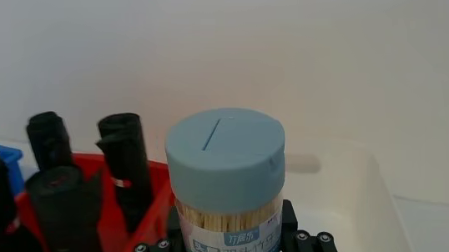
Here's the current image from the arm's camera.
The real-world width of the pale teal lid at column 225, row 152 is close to 1.6 inches.
